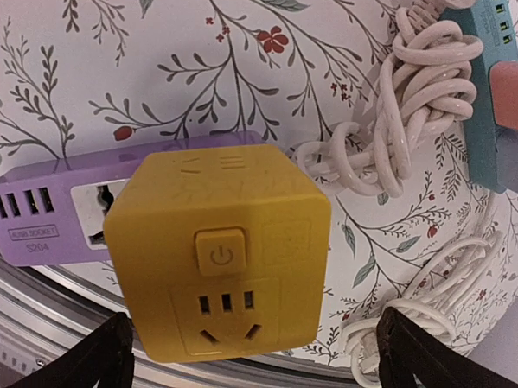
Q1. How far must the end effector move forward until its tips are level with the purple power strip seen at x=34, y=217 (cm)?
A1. About 3.8 centimeters along the axis.

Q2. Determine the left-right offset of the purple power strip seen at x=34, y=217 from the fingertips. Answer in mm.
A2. Roughly 108 millimeters left.

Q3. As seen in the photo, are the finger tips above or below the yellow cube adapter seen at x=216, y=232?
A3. The finger tips appear below the yellow cube adapter seen at x=216, y=232 in the photo.

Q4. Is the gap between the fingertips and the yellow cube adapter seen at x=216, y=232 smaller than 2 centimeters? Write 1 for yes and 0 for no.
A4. 0

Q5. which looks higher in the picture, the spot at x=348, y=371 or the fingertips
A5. The fingertips are higher in the picture.

